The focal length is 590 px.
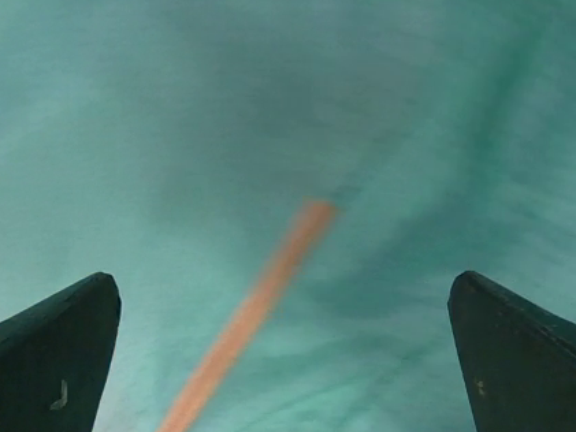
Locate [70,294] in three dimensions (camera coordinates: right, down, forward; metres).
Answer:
(-0.046, 0.017, 0.126)

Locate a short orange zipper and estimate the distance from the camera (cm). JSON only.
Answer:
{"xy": [248, 316], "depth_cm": 24.4}

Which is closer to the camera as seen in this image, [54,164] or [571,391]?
[571,391]

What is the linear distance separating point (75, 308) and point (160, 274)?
13.6cm

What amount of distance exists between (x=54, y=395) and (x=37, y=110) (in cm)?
18.2

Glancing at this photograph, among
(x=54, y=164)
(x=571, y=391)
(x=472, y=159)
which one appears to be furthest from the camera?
(x=54, y=164)

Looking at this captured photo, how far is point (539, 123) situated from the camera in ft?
0.624

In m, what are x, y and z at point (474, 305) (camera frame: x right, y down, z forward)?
(0.041, 0.020, 0.131)

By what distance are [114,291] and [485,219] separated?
12.5 cm

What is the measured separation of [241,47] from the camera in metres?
0.219

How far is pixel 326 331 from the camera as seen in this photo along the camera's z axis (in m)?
0.232

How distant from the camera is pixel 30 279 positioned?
0.898ft

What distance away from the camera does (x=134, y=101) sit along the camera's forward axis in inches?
9.44

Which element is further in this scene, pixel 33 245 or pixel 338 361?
pixel 33 245

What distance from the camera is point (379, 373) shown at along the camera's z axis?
226 millimetres

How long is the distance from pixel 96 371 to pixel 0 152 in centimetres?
17.6

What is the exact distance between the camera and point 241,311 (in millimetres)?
245

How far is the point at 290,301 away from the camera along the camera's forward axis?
23.6cm
